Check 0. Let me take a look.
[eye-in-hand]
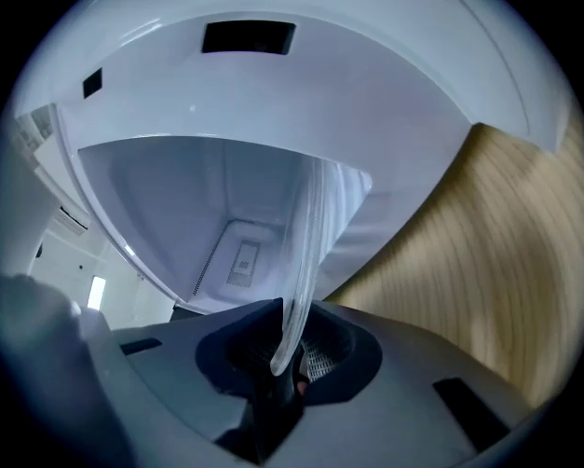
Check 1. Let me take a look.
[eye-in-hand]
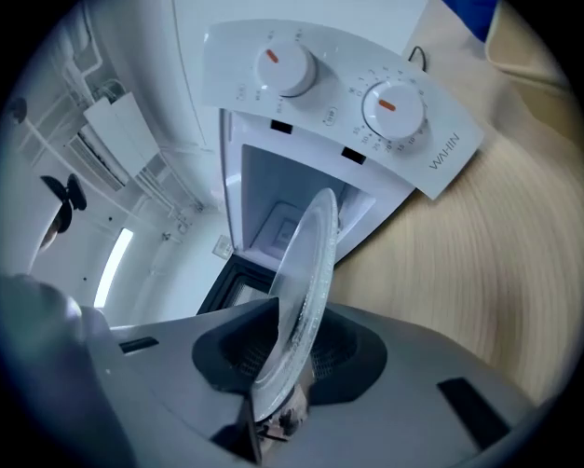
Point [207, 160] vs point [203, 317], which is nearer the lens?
Of the two, point [207, 160] and point [203, 317], the one nearest the camera is point [203, 317].

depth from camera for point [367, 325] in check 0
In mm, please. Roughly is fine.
The distance from the camera to point [367, 325] in check 0 is 61 mm.

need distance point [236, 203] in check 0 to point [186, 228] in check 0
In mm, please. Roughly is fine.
Measured point to point, point [236, 203] in check 0 and point [186, 228] in check 0 are 145 mm apart.

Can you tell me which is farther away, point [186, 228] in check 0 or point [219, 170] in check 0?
Comparing point [219, 170] in check 0 and point [186, 228] in check 0, the more distant object is point [219, 170] in check 0.

